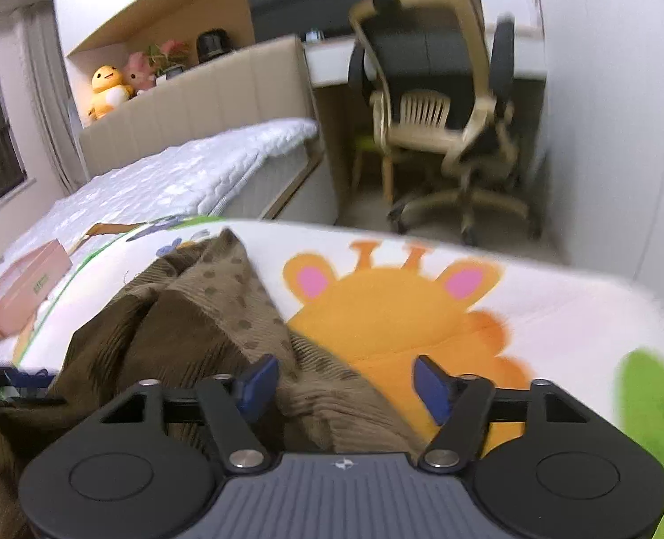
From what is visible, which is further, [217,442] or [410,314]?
[410,314]

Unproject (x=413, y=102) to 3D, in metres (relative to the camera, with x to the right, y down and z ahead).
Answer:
(0.256, -0.541, 0.958)

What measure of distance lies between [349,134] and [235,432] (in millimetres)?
1587

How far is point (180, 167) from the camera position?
35.85 inches

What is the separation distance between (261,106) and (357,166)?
608 millimetres

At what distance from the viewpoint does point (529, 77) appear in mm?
970

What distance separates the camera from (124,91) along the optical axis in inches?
60.93

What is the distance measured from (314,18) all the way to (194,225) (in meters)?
1.370

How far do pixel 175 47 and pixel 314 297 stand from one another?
66.30 inches

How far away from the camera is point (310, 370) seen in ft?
0.556

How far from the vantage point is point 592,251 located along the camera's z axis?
78.5cm

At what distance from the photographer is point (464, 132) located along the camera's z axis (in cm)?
83.4

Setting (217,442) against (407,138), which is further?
(407,138)

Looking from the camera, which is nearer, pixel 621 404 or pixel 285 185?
pixel 621 404

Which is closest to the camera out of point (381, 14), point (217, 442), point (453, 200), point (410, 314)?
point (217, 442)

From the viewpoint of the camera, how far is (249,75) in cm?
111.7

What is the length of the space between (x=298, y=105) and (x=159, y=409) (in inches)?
49.95

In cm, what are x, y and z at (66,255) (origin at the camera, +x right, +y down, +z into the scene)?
(-51.4, -3.6, 49.7)

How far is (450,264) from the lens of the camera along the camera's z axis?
0.835 ft

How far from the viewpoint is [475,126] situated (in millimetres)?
802

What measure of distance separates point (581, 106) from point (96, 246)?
129.8cm

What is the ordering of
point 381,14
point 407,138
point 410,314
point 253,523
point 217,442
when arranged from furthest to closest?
point 407,138, point 381,14, point 410,314, point 217,442, point 253,523

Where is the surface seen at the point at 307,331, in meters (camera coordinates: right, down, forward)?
(-0.017, 0.044, 0.234)
